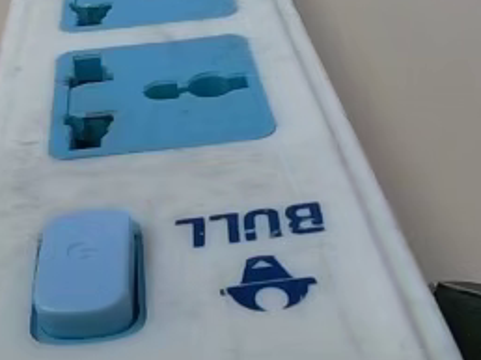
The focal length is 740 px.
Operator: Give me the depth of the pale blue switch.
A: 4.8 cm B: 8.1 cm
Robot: B
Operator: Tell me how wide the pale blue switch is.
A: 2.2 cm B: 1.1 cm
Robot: B
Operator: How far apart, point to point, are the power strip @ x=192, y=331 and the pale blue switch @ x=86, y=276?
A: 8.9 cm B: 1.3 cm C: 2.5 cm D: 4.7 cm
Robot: B
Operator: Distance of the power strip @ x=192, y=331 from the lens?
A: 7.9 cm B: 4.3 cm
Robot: A
